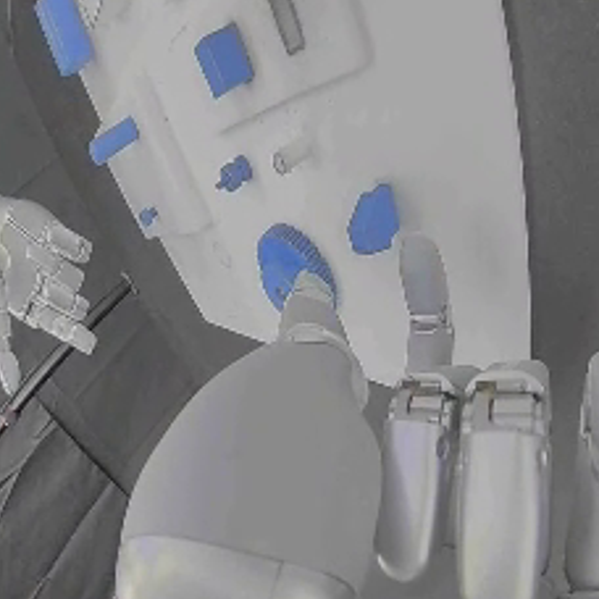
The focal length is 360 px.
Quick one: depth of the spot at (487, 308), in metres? 0.143 metres.
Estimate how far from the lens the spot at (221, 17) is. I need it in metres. 0.146 metres or so.
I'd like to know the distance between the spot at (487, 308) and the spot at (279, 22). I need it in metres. Just about 0.129 metres.
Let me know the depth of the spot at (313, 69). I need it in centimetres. About 13.0 centimetres.
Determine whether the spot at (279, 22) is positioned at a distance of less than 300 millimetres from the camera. yes
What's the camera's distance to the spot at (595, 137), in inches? It's 3.2 inches away.
